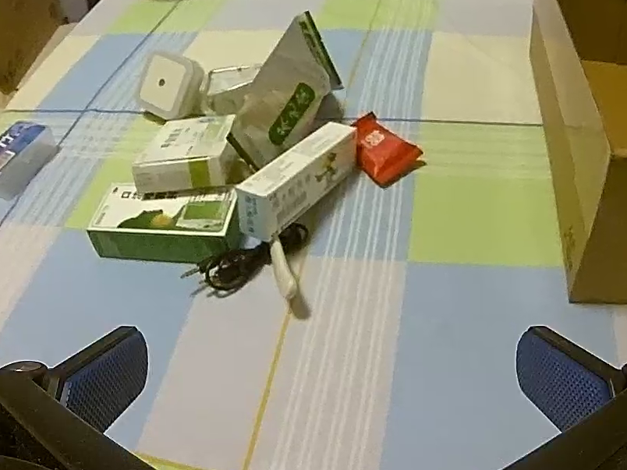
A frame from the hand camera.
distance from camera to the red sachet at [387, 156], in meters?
Around 0.485 m.
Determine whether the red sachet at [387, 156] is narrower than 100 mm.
Yes.
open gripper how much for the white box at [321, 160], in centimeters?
Around 4.5 cm.
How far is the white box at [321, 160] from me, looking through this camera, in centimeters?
Around 44.3 cm.
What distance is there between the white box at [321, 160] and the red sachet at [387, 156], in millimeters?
Around 69 mm.
